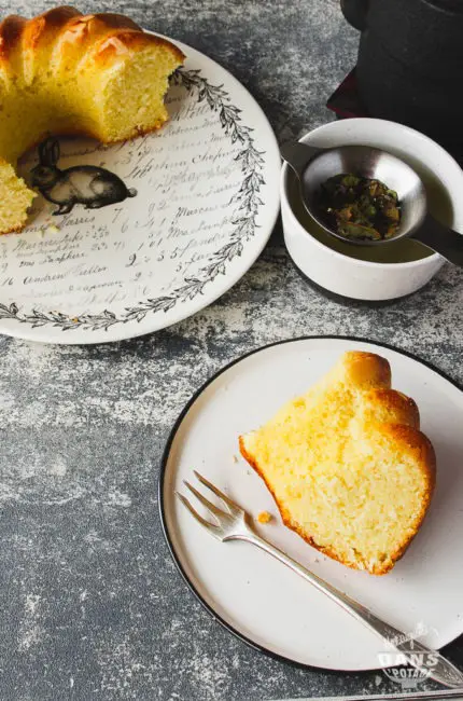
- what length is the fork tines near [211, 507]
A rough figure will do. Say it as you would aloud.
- Thirty-one millimetres.
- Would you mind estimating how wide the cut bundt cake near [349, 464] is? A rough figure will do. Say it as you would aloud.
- Eighty-two millimetres.
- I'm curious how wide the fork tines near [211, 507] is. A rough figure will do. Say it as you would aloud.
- Nineteen millimetres.
